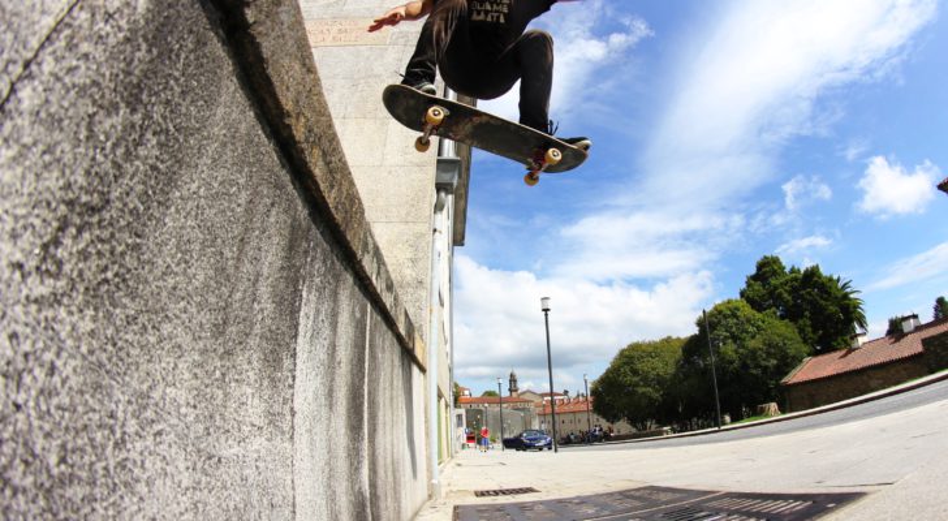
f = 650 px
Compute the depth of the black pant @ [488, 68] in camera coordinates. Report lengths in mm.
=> 2424 mm
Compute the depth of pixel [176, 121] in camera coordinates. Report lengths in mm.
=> 1420 mm
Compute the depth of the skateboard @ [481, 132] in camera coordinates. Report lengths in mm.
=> 2472 mm
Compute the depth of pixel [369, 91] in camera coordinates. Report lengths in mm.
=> 3459 mm
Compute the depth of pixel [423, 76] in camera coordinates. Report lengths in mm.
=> 2330 mm
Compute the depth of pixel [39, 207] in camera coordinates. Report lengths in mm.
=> 1330 mm
